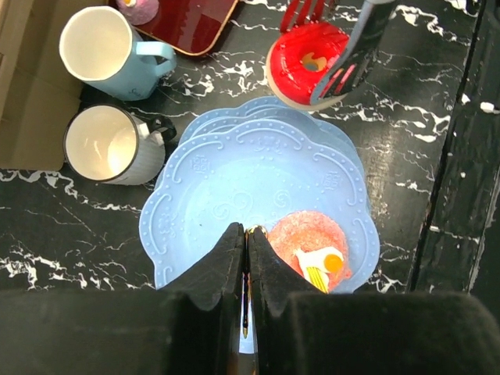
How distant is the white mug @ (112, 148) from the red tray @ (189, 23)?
21.4 centimeters or so.

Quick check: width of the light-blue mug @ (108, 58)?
I'd put it at 7.5 centimeters.

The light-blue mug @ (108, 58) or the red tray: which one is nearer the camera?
Looks like the light-blue mug.

